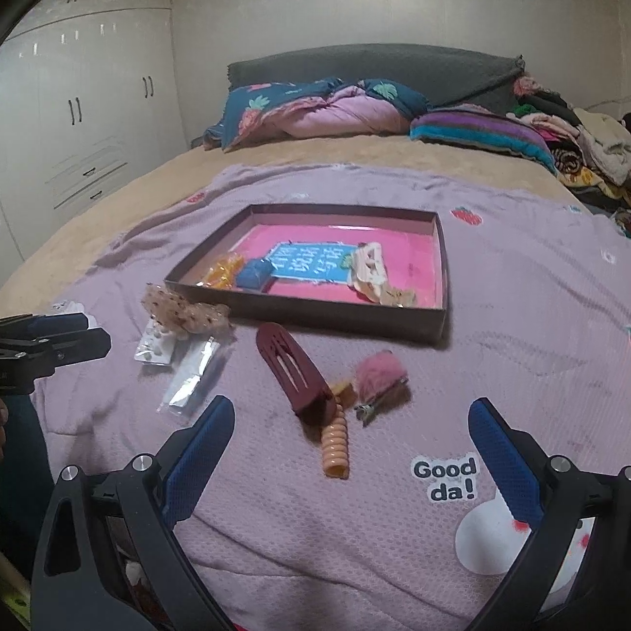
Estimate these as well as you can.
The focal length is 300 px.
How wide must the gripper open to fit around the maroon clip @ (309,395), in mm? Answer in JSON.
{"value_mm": 32}

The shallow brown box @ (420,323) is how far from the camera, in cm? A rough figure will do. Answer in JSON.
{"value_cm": 25}

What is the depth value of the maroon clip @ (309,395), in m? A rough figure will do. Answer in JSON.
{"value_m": 0.20}

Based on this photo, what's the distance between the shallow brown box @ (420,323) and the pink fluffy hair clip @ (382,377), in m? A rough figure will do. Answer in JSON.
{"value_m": 0.07}

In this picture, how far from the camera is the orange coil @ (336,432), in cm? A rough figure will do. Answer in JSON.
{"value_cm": 20}

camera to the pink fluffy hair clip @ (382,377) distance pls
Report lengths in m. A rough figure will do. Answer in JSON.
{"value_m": 0.21}

